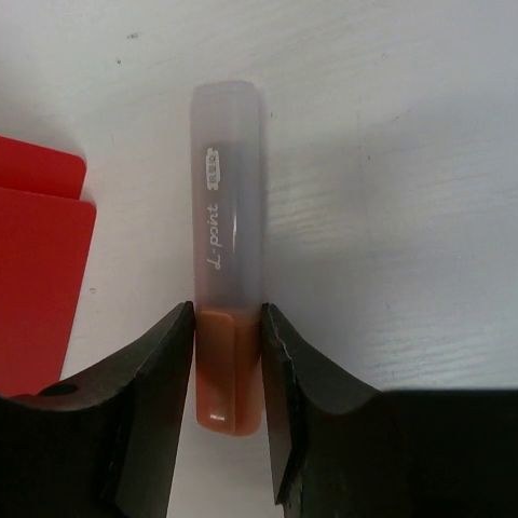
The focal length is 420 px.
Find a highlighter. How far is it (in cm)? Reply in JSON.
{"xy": [225, 110], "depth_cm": 13.5}
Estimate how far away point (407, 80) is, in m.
0.129
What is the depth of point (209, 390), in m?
0.139
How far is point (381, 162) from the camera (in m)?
0.134
